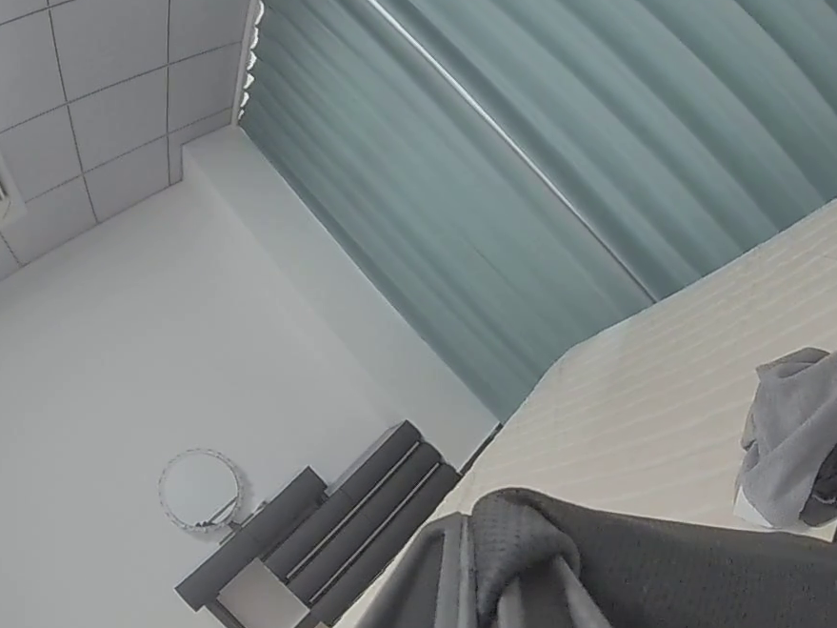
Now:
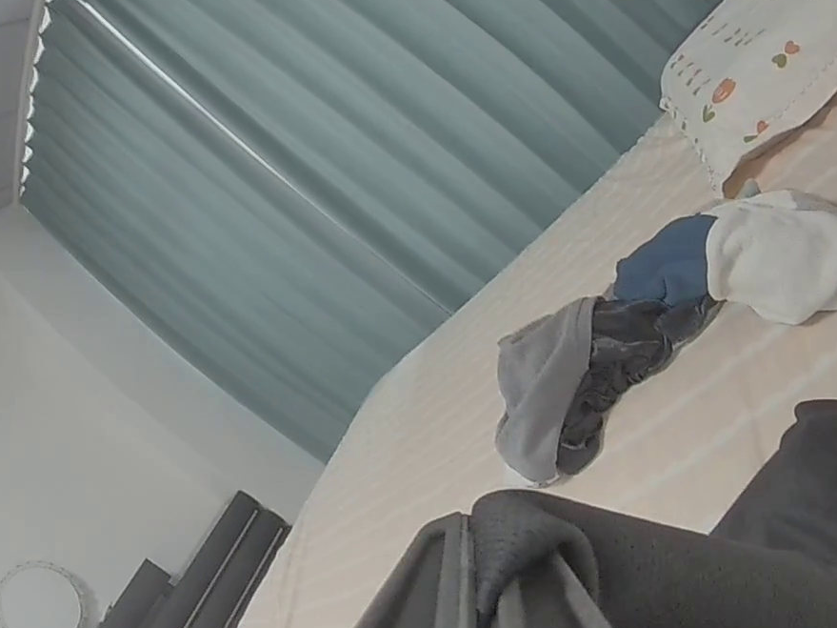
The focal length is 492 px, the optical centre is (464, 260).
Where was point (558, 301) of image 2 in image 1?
[811, 328]
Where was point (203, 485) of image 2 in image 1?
[373, 409]
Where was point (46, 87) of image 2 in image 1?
[272, 20]
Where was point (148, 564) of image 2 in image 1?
[308, 472]
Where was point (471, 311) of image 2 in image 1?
[687, 302]
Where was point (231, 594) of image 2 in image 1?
[378, 515]
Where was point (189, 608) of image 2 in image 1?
[335, 519]
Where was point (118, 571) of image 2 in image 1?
[280, 471]
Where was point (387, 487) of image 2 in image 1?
[580, 470]
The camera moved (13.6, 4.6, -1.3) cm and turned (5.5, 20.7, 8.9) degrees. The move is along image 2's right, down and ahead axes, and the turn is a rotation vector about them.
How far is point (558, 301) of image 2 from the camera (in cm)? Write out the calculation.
In image 1: (811, 328)
Lens distortion: too large to triangulate
Depth by eye ≈ 98.9 cm
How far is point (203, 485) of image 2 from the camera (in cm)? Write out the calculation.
In image 1: (373, 409)
Lens distortion: too large to triangulate
Depth by eye ≈ 264.3 cm
